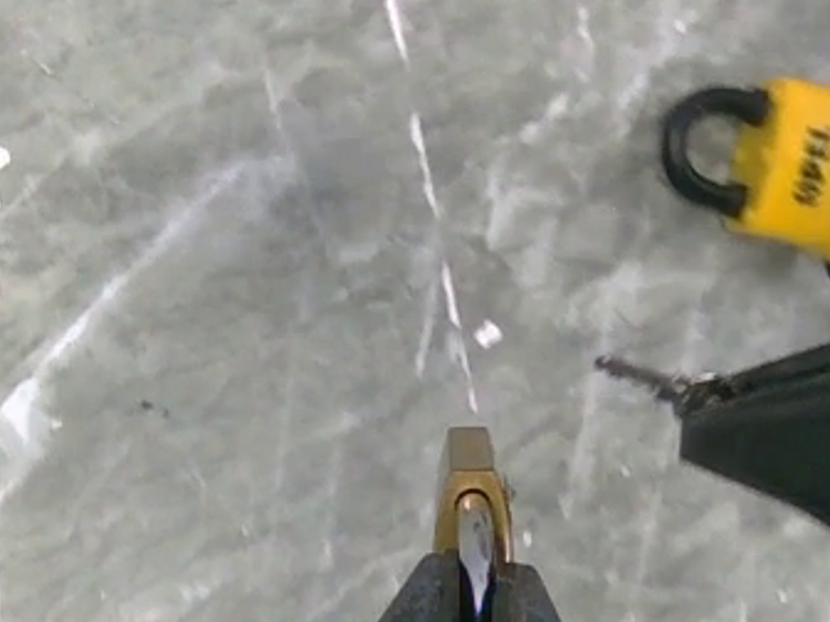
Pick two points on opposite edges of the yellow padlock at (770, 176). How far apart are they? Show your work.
Actual size ≈ 4.4 cm
Edge pixels: (762, 236), (784, 77)
Apparent size = √((784 − 762)² + (236 − 77)²) = 161 px
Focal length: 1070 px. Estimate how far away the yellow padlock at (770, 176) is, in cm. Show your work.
Distance from the camera = focal length × actual size ÷ apparent size = 1070 × 4.4 ÷ 161 = 29.2 cm
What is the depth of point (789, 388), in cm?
20.8
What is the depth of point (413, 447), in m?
0.296
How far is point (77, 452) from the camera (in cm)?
26.2
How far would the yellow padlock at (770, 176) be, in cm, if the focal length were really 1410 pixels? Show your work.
Distance from the camera = focal length × actual size ÷ apparent size = 1410 × 4.4 ÷ 161 = 38.5 cm
